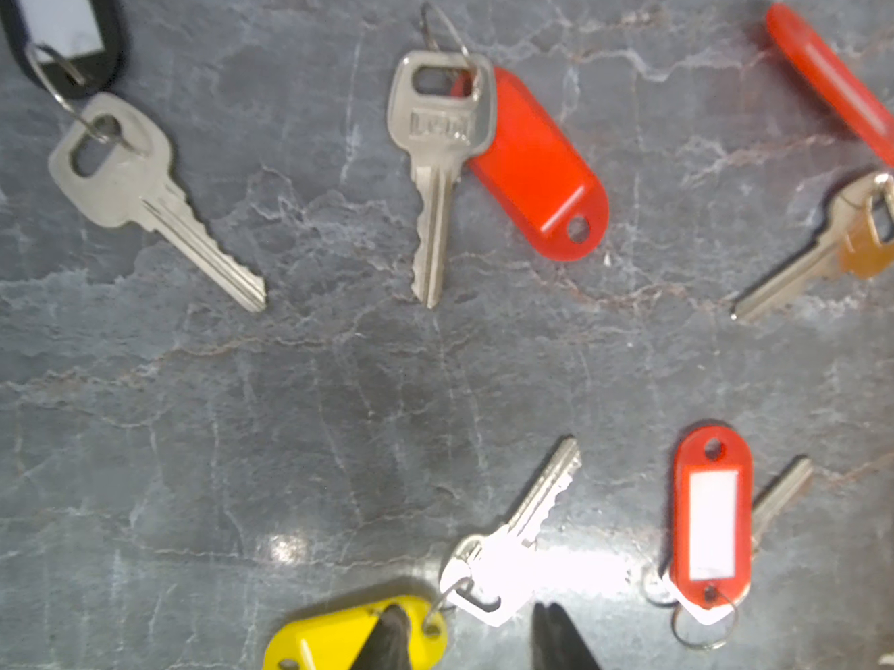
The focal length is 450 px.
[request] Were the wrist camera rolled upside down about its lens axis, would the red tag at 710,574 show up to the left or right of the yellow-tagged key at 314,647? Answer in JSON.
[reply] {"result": "left"}
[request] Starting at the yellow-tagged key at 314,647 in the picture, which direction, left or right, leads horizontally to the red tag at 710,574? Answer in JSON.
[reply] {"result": "right"}
